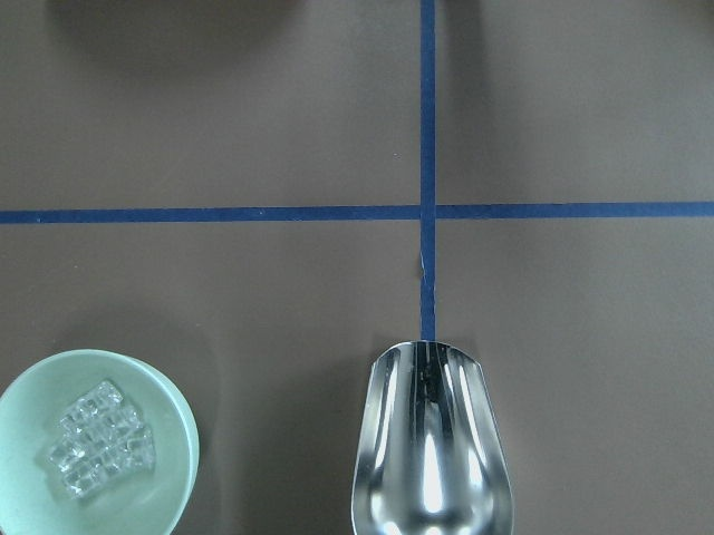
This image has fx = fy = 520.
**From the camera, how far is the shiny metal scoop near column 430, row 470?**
32.2 cm.

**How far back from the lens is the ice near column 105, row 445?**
35.9 cm.

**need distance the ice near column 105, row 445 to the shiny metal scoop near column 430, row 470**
22.4 cm.

